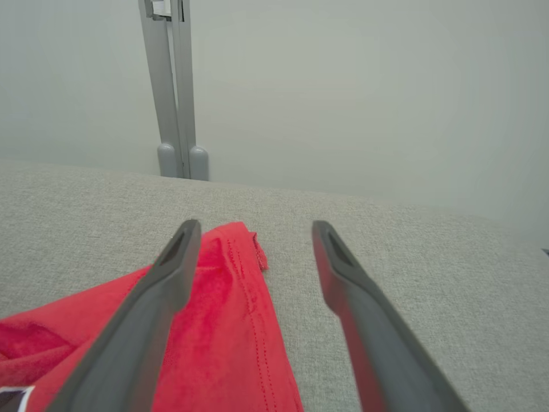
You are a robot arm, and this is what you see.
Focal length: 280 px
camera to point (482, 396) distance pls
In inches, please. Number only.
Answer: 7.5
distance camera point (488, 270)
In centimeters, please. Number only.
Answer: 27.7
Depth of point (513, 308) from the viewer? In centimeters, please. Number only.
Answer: 24.9
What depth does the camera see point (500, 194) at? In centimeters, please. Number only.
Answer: 64.8
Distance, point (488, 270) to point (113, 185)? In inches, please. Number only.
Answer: 14.9
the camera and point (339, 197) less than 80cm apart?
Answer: yes
